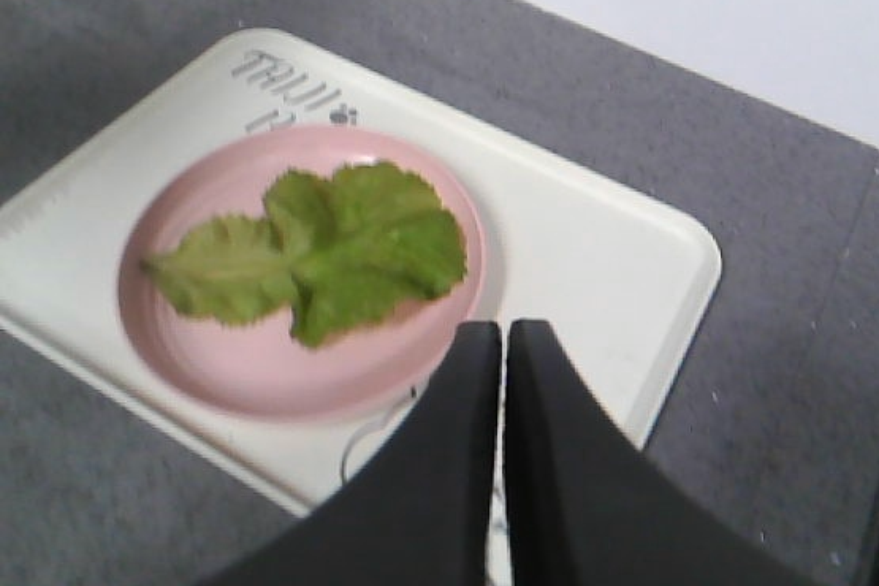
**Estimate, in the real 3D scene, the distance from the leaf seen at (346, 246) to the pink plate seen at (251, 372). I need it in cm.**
8cm

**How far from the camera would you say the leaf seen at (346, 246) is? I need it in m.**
0.45m

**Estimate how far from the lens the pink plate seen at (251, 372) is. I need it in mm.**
413mm

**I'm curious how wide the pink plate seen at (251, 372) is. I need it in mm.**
194mm

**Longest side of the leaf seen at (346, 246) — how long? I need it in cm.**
16cm

